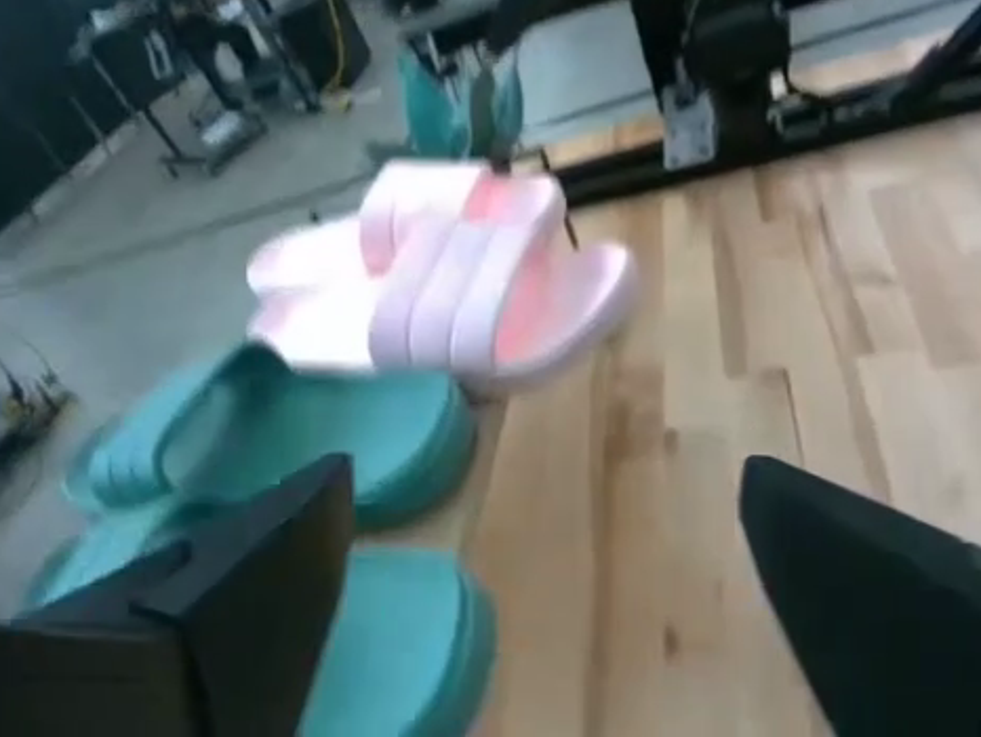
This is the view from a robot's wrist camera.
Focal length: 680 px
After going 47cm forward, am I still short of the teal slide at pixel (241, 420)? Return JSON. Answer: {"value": false}
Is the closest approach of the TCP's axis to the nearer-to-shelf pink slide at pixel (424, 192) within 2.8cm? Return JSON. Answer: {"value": false}
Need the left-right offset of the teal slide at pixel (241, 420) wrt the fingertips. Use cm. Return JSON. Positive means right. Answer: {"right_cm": -14.2}
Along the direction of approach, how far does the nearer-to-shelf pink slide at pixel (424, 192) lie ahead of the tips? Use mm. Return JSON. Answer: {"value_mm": 352}
